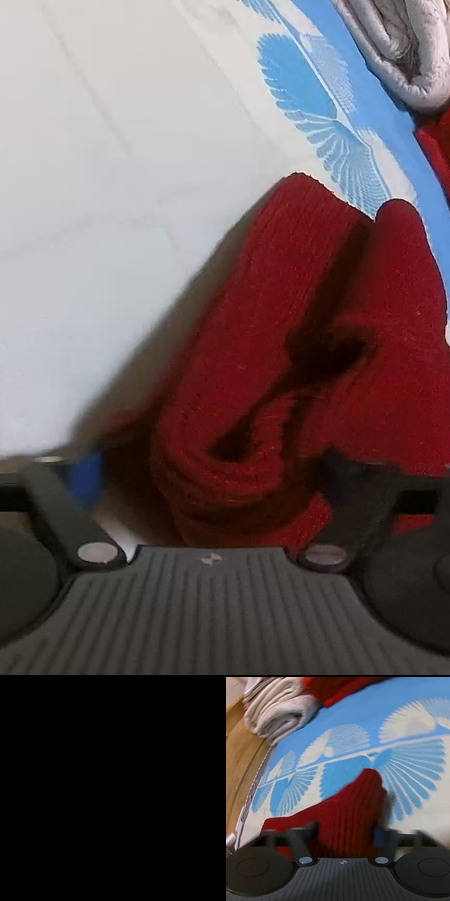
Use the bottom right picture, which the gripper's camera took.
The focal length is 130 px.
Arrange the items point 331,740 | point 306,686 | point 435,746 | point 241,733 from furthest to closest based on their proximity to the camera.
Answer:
1. point 241,733
2. point 306,686
3. point 331,740
4. point 435,746

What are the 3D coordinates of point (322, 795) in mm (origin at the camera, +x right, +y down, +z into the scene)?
(-35, 15, 285)

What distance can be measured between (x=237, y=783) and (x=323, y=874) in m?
0.964

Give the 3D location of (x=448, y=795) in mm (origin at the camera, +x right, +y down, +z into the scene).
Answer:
(151, 7, 128)

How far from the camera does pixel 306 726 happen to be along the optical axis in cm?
61.5

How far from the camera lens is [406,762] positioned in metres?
0.194

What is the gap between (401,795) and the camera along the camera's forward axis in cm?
17.6

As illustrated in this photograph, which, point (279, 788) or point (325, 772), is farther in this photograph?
point (279, 788)

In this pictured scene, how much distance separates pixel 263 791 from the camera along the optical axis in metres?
0.577

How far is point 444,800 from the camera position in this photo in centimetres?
13.1

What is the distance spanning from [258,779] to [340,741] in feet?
2.238

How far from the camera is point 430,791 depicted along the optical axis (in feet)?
0.490

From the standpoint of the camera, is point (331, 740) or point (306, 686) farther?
point (306, 686)

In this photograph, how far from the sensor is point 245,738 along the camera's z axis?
0.749 metres

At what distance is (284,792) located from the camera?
16.23 inches

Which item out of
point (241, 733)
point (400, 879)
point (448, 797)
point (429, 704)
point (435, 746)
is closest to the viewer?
point (400, 879)

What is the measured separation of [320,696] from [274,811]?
55.5cm

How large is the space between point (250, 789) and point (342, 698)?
32.34 inches

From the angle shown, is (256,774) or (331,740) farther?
(256,774)

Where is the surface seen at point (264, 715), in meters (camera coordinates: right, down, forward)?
(-0.467, -0.464, 0.617)

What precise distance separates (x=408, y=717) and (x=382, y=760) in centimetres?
14.1

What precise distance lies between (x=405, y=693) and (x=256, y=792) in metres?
0.855

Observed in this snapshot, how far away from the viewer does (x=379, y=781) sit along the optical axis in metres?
0.154
